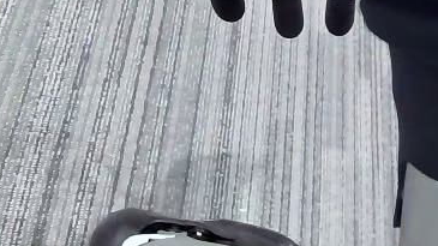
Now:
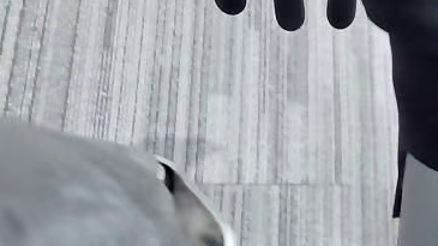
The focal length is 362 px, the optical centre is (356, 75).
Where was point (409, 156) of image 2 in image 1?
on the gripper
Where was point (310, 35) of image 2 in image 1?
hidden
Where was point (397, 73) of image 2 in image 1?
on the gripper
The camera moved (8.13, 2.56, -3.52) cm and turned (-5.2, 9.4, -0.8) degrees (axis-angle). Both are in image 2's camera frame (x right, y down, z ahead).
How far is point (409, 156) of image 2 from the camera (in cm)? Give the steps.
Match in image 1: it moves with the camera, so can't triangulate
Depth by eye: about 8.1 cm
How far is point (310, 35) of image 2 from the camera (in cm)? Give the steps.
Match in image 1: hidden, so can't triangulate
Depth by eye: about 50.0 cm
